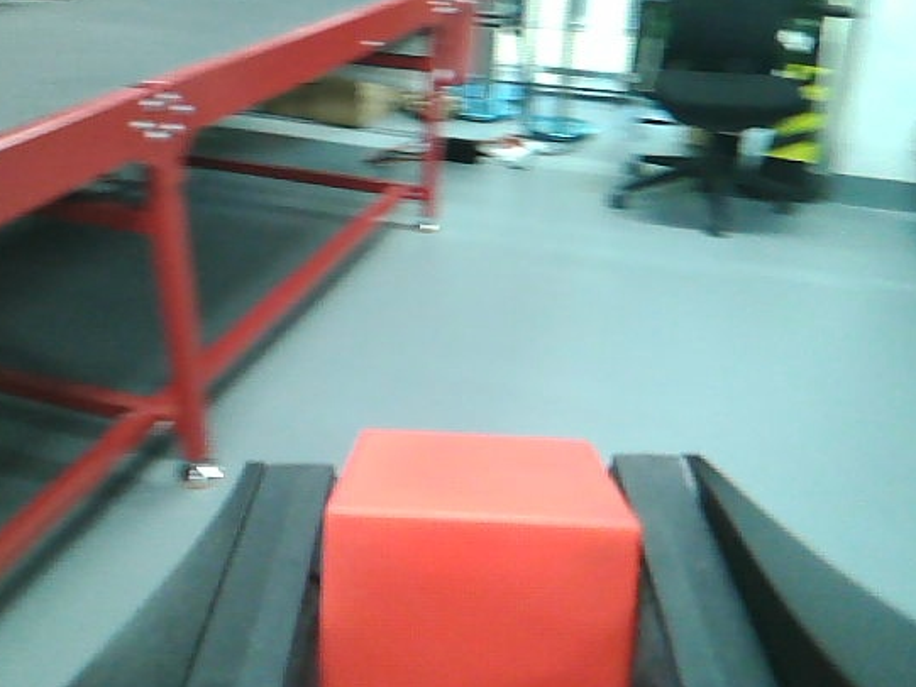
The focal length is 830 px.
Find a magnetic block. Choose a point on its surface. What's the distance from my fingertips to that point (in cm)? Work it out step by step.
Where the fingertips would meet: pixel (462, 490), depth ~ 12.0 cm
Magnetic block: pixel (483, 552), depth ~ 9.0 cm
Forward = object depth - fingertip depth = 9.0 - 12.0 = -3.0 cm
Right of the fingertips ~ 0.2 cm
Down from the fingertips ~ -0.1 cm
Straight-line distance = sqrt(forward**2 + right**2 + down**2) = sqrt((-3.0)**2 + 0.2**2 + (-0.1)**2) = 3.0 cm
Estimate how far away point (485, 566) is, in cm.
9.0
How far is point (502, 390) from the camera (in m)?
1.939
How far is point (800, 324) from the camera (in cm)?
227.3
